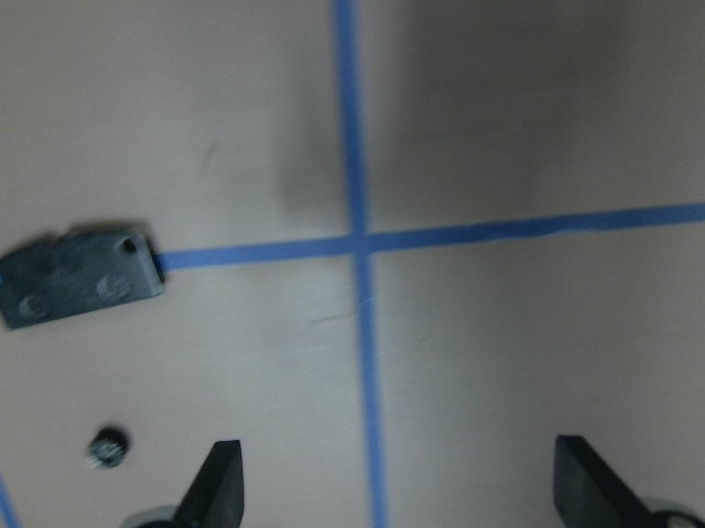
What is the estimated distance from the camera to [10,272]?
0.875ft

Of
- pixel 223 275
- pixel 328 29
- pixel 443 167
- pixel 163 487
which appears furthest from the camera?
pixel 163 487

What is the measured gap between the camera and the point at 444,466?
0.317 meters

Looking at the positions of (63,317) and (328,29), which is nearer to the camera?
(328,29)

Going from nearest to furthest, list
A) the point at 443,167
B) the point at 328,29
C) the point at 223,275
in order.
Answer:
1. the point at 328,29
2. the point at 443,167
3. the point at 223,275

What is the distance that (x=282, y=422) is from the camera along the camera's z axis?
30.7cm

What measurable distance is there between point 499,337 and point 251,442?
16.2 cm

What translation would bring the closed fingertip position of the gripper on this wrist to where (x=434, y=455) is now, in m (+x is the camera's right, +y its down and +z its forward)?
(0.036, 0.060, 0.154)

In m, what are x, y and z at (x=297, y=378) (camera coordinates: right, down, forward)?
(-0.033, 0.066, 0.298)

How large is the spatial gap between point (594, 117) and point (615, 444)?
0.646ft

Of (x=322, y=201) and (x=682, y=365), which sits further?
(x=682, y=365)

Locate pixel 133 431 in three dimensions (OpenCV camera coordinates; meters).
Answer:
(-0.135, 0.101, 0.310)

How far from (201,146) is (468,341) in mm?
177

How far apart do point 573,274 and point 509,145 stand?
7.9cm

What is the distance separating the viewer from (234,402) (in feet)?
0.994

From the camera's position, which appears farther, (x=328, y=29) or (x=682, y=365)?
(x=682, y=365)

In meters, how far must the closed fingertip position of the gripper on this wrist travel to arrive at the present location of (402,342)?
0.131

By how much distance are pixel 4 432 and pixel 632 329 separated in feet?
1.235

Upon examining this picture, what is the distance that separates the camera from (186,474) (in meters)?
0.321

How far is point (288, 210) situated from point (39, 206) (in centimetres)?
13.0

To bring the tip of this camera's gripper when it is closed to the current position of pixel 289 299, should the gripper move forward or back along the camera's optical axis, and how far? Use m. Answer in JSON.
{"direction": "forward", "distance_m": 0.121}

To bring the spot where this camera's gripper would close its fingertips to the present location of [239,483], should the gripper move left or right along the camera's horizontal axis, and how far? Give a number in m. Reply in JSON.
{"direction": "left", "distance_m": 0.045}

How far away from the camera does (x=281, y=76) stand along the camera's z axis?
0.797ft

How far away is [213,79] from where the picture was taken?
9.60 inches

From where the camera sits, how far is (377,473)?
319 millimetres

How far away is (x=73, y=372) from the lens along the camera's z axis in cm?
29.7

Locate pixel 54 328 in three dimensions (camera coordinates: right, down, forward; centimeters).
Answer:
(-17.0, 3.5, 28.8)
